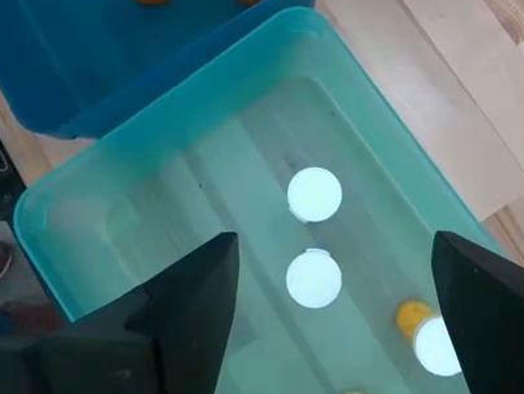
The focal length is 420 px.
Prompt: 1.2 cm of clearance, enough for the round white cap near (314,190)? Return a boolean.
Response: false

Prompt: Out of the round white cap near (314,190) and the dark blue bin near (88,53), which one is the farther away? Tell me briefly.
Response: The dark blue bin is the more distant one.

